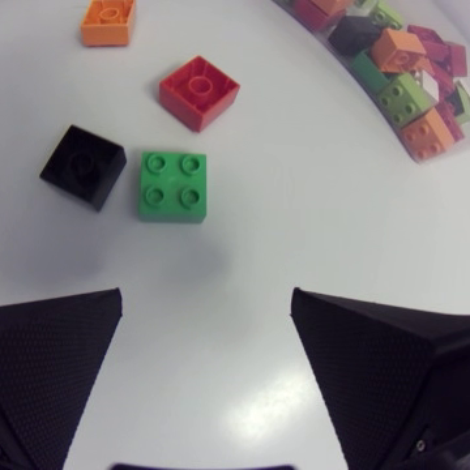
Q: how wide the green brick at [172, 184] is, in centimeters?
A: 3.1
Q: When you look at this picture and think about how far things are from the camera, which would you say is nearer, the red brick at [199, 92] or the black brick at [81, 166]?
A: black brick
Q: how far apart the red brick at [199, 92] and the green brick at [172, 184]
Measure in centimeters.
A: 6.1
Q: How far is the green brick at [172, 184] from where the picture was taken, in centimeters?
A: 13.7
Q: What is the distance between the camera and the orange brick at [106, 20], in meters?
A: 0.152
